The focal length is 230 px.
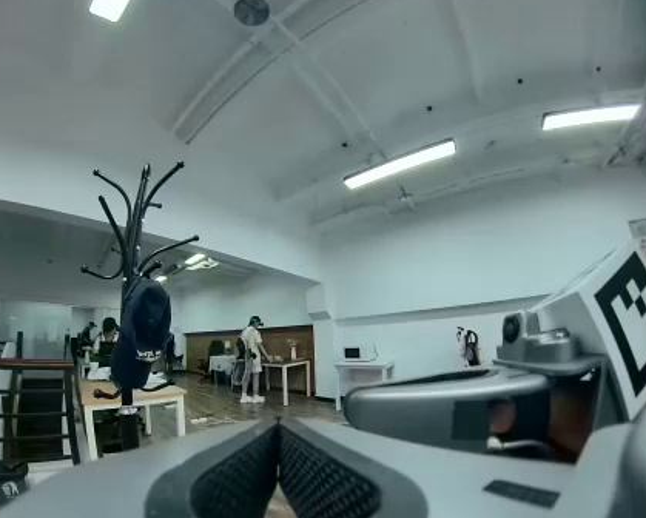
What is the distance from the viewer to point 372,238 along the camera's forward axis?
3.985m

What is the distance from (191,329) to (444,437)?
6.219 m

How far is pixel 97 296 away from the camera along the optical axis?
377.5cm

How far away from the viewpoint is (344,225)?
14.045 ft

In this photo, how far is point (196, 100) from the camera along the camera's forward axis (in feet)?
6.291

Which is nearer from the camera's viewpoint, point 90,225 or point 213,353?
point 90,225

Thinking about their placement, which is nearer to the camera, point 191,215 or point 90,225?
point 90,225

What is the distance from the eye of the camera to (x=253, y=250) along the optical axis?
287.4cm

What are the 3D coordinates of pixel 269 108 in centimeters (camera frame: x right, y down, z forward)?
(-50.7, -163.8, 231.5)

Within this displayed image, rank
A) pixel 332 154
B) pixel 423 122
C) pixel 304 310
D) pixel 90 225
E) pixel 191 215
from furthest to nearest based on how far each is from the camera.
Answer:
1. pixel 304 310
2. pixel 332 154
3. pixel 423 122
4. pixel 191 215
5. pixel 90 225

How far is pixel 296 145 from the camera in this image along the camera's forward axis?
2.856m

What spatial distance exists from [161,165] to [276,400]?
3.986 meters

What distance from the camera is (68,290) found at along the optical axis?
3302 millimetres

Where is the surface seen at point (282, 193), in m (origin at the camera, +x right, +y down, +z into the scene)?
(-0.588, -1.018, 3.547)

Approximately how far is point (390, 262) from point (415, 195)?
1.078 meters

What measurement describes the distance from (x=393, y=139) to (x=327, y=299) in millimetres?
2598

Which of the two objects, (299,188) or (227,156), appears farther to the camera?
(299,188)

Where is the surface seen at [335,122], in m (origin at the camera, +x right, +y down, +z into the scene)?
(0.186, -1.578, 2.618)

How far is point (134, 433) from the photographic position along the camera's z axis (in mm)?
373

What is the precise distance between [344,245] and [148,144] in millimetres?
3256

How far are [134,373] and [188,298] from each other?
5.695 meters

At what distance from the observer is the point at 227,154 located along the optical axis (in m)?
2.724

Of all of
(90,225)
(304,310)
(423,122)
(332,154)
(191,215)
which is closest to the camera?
(90,225)
